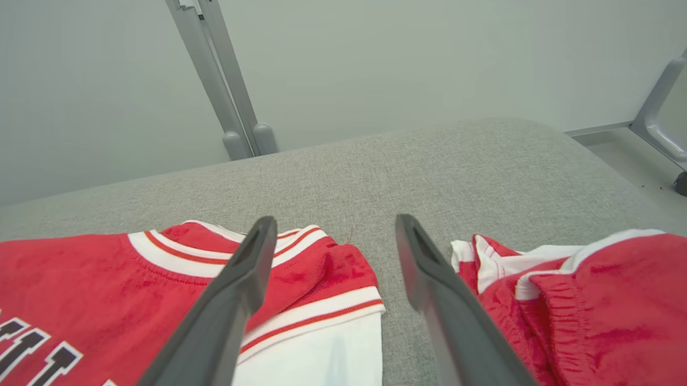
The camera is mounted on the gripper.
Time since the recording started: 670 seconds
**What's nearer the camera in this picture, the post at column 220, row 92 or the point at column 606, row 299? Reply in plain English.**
the point at column 606, row 299

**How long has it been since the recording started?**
670 seconds

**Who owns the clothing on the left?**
I can't tell from the photo who owns it.

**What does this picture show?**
Two dark gripper fingers reach over a grey surface with red-and-white clothing lying on the left and right, in front of a pale wall or panel.

